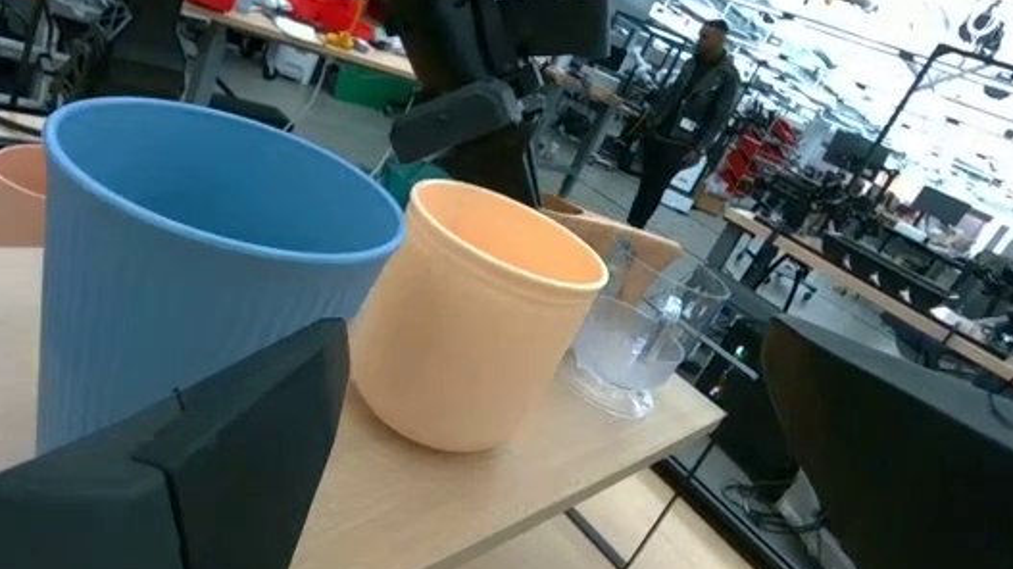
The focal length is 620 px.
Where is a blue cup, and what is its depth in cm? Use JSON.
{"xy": [258, 206], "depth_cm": 18.3}
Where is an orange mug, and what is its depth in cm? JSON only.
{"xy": [16, 191], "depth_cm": 32.2}
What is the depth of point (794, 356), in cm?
9.5
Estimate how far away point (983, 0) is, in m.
3.354
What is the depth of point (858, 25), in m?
3.858
